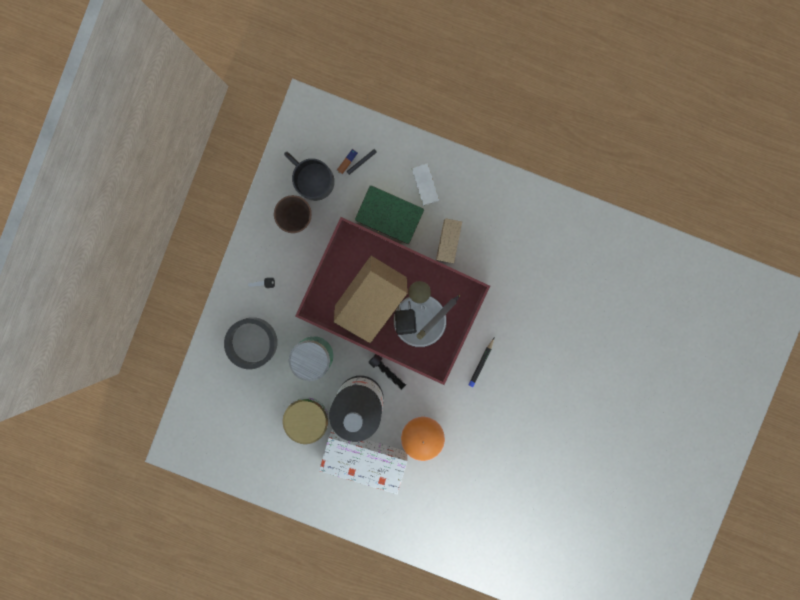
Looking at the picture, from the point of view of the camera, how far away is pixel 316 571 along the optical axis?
9.489 ft

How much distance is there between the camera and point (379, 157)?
207.8cm

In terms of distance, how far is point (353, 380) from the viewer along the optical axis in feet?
6.610

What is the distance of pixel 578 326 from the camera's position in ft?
6.852

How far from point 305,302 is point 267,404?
0.212 meters

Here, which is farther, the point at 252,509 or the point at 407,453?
the point at 252,509

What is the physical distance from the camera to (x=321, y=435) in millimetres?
2064

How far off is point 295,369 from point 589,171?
1190 millimetres

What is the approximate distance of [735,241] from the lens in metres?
2.857

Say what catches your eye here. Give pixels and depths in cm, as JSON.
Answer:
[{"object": "mug", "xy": [311, 178], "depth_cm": 207.6}, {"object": "can", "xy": [311, 358], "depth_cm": 198.2}]

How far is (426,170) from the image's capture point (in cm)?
206.2

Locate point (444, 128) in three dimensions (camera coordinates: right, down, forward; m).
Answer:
(0.114, -0.441, 2.848)

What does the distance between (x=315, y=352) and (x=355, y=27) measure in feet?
3.834

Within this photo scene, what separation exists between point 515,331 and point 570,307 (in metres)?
0.113

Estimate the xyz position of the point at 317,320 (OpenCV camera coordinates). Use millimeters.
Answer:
(-155, 39, 2087)

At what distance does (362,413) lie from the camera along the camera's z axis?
71.40 inches
